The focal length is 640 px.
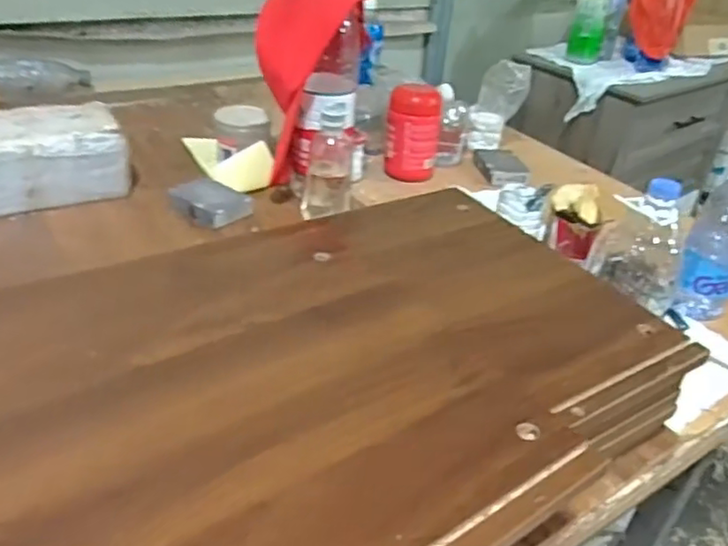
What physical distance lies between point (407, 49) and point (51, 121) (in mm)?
1150

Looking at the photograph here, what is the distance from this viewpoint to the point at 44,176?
875mm

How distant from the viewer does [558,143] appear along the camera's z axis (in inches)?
71.17

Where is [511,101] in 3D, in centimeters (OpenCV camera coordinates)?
(26.9, -31.2, 115.0)

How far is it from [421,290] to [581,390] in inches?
6.10

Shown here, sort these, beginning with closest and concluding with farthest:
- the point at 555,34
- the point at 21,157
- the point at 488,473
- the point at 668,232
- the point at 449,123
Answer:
the point at 488,473, the point at 668,232, the point at 21,157, the point at 449,123, the point at 555,34

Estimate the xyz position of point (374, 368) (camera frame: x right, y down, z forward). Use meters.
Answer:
(0.008, 0.071, 0.474)

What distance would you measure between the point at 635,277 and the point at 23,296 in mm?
623

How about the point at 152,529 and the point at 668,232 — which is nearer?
the point at 152,529

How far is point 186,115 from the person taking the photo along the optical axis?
1231mm

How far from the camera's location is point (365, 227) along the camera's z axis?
685mm

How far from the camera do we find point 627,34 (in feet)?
5.90

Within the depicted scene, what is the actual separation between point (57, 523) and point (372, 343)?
23.8 cm

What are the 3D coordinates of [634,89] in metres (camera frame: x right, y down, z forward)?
(0.681, -0.461, 1.582)

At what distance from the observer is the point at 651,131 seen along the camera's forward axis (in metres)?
1.71

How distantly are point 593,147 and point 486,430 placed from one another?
146.7 centimetres

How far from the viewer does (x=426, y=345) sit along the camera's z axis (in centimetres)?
49.6

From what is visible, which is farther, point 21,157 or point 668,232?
point 21,157

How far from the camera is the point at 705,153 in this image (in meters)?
2.08

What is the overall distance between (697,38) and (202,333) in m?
2.25

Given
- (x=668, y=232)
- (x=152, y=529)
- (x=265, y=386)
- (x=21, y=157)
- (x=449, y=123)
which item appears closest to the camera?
(x=152, y=529)

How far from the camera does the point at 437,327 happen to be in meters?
0.51

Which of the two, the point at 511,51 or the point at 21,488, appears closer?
the point at 21,488
